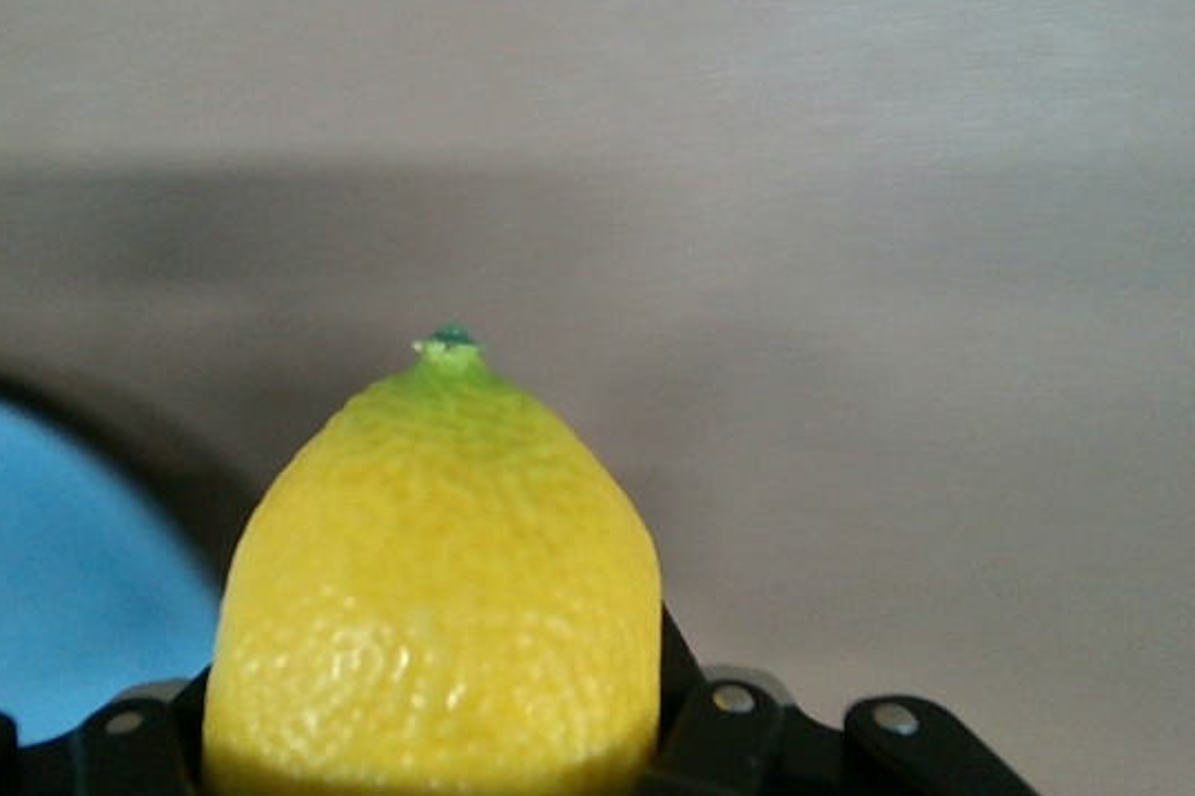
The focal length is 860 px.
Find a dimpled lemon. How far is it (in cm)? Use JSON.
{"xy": [440, 637], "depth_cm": 9.4}
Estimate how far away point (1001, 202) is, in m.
0.200
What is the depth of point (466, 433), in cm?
11.1
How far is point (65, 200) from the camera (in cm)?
21.3
